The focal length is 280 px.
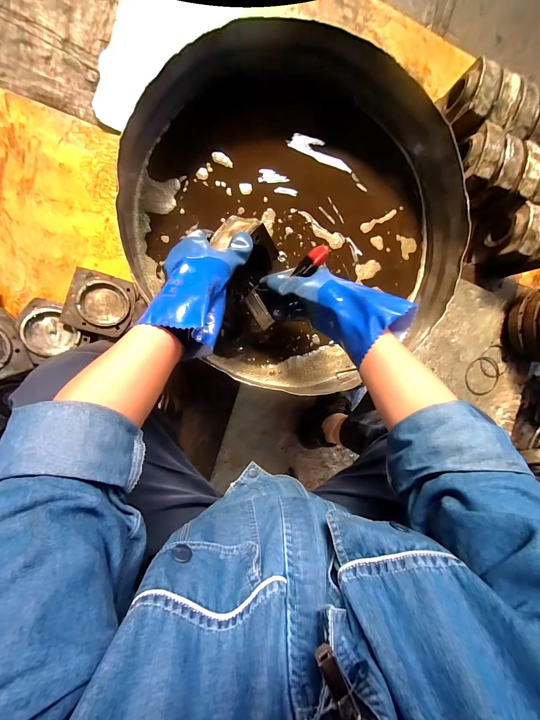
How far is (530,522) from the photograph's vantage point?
0.193 metres

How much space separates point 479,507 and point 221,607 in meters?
0.213

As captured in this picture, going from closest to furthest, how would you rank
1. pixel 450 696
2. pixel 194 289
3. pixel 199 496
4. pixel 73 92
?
pixel 450 696 → pixel 194 289 → pixel 199 496 → pixel 73 92

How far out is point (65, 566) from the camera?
6.81 inches

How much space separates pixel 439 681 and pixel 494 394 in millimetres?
1109

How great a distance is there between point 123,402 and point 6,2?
1201 millimetres

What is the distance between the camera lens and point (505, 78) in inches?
31.67

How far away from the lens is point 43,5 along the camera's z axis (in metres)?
0.744

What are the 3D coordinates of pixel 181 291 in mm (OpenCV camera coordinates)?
(-103, -80, 331)

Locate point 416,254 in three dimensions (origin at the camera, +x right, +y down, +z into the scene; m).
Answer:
(0.315, -0.228, 0.608)

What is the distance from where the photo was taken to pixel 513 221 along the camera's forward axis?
84.8 centimetres

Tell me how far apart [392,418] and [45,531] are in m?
0.320

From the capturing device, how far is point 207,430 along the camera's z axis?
33.36 inches

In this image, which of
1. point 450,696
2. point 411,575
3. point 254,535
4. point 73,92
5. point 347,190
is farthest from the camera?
point 73,92

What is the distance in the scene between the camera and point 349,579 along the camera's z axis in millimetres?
217

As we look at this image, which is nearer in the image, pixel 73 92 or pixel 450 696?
pixel 450 696

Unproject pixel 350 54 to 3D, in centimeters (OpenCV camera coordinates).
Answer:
(14.1, -53.8, 49.8)

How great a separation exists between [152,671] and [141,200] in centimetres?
57.6

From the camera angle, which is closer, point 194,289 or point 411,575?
point 411,575

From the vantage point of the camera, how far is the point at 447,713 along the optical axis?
150 millimetres

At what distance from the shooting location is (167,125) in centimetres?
48.9

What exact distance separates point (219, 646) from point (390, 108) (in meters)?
0.794
